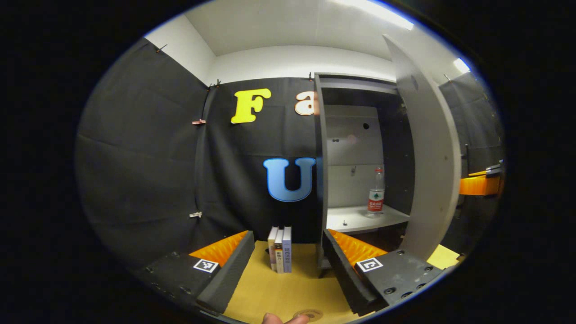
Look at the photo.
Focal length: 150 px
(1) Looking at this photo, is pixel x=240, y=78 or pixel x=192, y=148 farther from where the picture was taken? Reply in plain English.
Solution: Pixel x=240, y=78 is the farther one.
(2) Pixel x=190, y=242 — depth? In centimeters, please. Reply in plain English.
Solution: Close to 65.3 cm.
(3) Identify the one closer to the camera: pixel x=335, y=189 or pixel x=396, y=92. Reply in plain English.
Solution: Should be pixel x=396, y=92.
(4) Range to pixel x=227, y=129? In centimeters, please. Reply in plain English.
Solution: 92.0 cm or so.
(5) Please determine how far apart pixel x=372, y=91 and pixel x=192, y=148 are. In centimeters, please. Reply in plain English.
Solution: About 109.6 cm.
